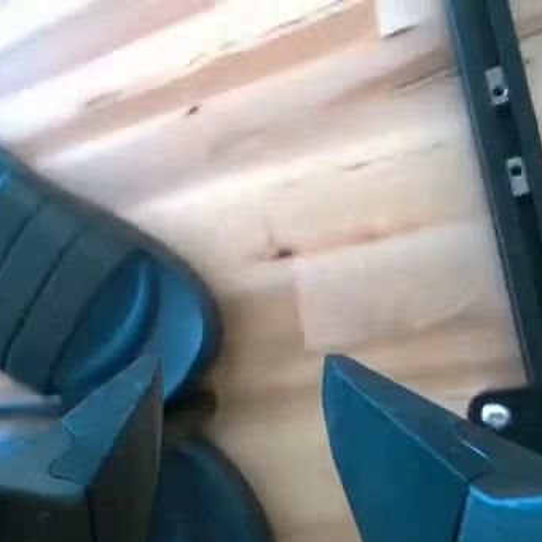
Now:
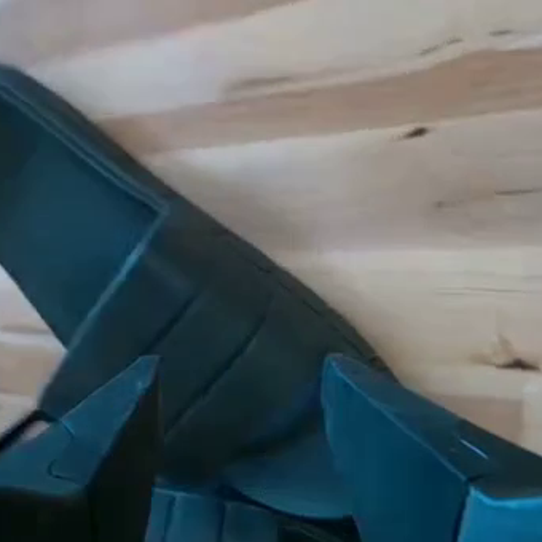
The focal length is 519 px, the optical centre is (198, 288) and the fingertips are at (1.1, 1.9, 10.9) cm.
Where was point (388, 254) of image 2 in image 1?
[189, 192]
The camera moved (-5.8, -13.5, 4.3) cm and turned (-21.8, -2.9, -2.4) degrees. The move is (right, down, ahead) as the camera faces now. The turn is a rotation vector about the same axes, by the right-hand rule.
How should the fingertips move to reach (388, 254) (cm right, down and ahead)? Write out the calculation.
In image 1: (189, 192)
Lens distortion: small
With the camera's turn undone = (189, 192) rotated by (21.8, 2.9, 2.4) degrees = (226, -40)
Parallax in y = -40 − 254 = -294 px
Pixels from centre = -40 − 288 = -328 px
Depth = (focal length × move down − pixels from centre × move ahead) / parallax = (519 × (-13.5) − (-328) × 4.3) / (-294) = (-7006.5 − (-1410.4)) / (-294) = -5596.1 / (-294) = 19.0 cm
Right of the camera = (x − centre x) × depth / focal length = (388 − 198) × 19.0 / 519 = 7.0 cm
Down from the camera = (y − centre y) × depth / focal length = (254 − 288) × 19.0 / 519 = -1.2 cm
From the fingertips = (right, down, depth) − fingertips = (7.0, -1.2, 19.0) − (1.1, 1.9, 10.9) = (5.9, -3.1, 8.1) cm
Between the fingers? no
